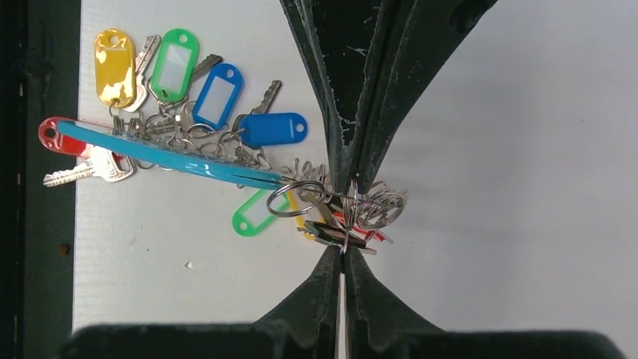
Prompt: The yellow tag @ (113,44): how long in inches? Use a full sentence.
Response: The longest visible dimension of the yellow tag @ (113,44) is 2.0 in.

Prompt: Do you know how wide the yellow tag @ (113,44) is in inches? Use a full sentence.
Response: From the image, the width of the yellow tag @ (113,44) is estimated at 0.9 in.

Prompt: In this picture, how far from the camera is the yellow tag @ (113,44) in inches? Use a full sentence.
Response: The distance from the camera to the yellow tag @ (113,44) is 9.4 in.

